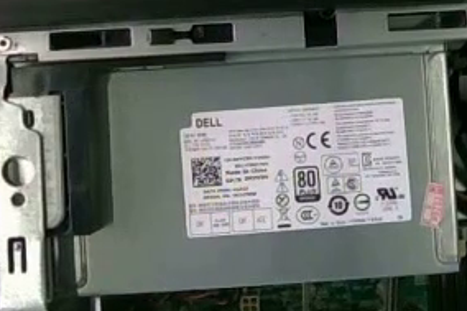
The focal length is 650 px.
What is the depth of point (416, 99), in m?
0.22
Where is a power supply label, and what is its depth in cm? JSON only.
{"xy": [306, 165], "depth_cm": 22.2}
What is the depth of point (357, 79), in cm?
22.3
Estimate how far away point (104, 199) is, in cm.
21.8
